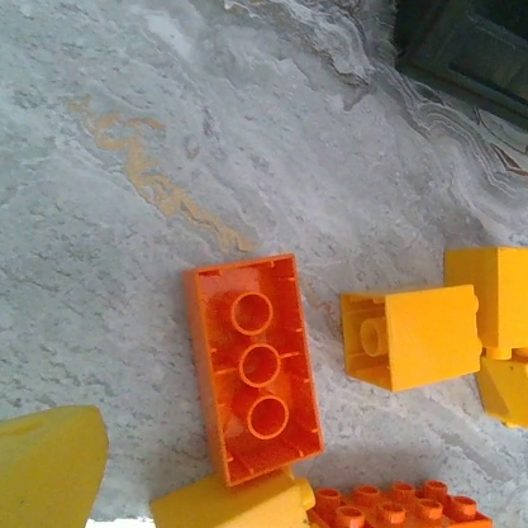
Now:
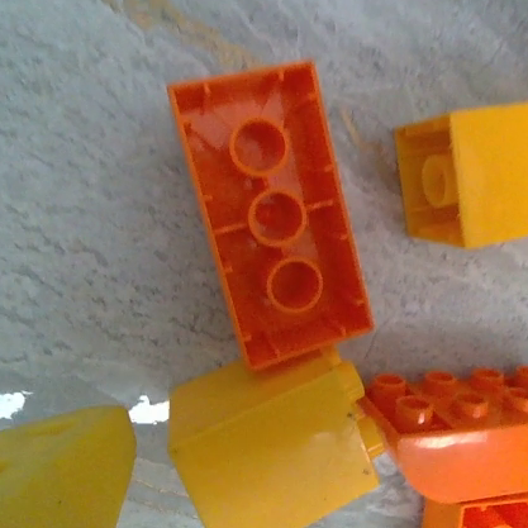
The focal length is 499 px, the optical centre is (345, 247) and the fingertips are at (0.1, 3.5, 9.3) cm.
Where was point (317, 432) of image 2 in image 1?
out of view
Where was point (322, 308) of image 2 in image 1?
[285, 434]
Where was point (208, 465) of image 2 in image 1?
out of view
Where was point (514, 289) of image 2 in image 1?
[423, 417]
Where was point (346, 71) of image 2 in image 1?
[308, 251]
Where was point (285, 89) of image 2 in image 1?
[273, 272]
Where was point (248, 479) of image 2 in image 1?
out of view
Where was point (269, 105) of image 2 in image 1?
[260, 283]
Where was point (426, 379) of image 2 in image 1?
[355, 492]
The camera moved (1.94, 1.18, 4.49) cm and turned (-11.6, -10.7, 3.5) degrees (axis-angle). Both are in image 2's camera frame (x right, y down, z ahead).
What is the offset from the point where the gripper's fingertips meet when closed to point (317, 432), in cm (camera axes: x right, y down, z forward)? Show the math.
Same point in image 1: out of view, so can't triangulate
Depth by eye ≈ 10.8 cm
Right of the camera = (x − centre x) × depth / focal length = (317 − 345) × 10.8 / 499 = -0.6 cm
Down from the camera = (y − centre y) × depth / focal length = (432 − 247) × 10.8 / 499 = 4.0 cm
Offset = (right, down, depth) − fingertips = (-0.6, 4.0, 10.8) − (0.1, 3.5, 9.3) = (-0.7, 0.5, 1.5) cm
Is that point where the fingertips would close? maybe
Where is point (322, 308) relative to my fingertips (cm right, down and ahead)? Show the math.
Same point in image 1: (285, 434)
Lens distortion: small
Without the rotation = (285, 434) rotated by (11.6, 10.7, -3.5) degrees = (387, 325)
Disparity in x = 387 − 322 = 65 px
Pixels from centre = 387 − 345 = 42 px
Depth = (focal length × move right − pixels from centre × move ahead) / disparity = (499 × 1.94 − 42 × 4.49) / 65 = (968.06 − 188.58) / 65 = 779.48 / 65 = 12.0 cm
Right of the camera = (x − centre x) × depth / focal length = (322 − 345) × 12.0 / 499 = -0.6 cm
Down from the camera = (y − centre y) × depth / focal length = (308 − 247) × 12.0 / 499 = 1.5 cm
Offset = (right, down, depth) − fingertips = (-0.6, 1.5, 12.0) − (0.1, 3.5, 9.3) = (-0.7, -2.0, 2.7) cm
Is that point where the fingertips would close? no
